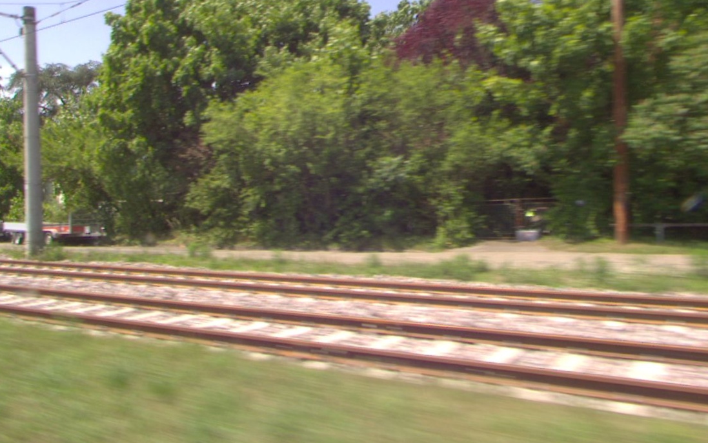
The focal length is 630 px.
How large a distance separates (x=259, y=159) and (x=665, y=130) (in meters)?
12.6

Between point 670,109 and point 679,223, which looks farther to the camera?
point 679,223

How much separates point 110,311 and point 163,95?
54.4 ft

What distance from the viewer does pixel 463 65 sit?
69.1ft

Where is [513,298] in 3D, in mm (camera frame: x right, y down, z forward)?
(2468, 1143, 9916)

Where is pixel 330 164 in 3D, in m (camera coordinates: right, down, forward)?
(-0.77, -1.74, 20.24)

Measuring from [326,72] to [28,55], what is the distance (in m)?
9.17

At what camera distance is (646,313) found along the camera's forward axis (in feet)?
28.7

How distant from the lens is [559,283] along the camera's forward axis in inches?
414

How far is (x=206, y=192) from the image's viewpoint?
75.8ft

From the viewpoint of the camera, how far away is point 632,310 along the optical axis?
882cm

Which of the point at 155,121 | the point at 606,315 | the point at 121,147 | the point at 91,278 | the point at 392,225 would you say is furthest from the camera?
the point at 155,121

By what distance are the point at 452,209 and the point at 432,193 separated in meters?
0.93

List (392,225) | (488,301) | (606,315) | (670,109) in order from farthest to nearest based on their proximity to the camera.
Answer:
1. (392,225)
2. (670,109)
3. (488,301)
4. (606,315)

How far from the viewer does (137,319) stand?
856 cm

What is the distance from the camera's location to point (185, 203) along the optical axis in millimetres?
24822

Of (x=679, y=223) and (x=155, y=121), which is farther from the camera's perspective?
(x=155, y=121)

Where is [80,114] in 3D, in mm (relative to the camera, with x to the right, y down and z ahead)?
(-13122, -4913, 30017)

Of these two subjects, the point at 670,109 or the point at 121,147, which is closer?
the point at 670,109

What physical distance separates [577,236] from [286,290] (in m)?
10.5

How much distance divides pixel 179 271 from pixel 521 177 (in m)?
11.7

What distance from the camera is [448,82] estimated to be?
2018cm

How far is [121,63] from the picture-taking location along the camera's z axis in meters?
25.6
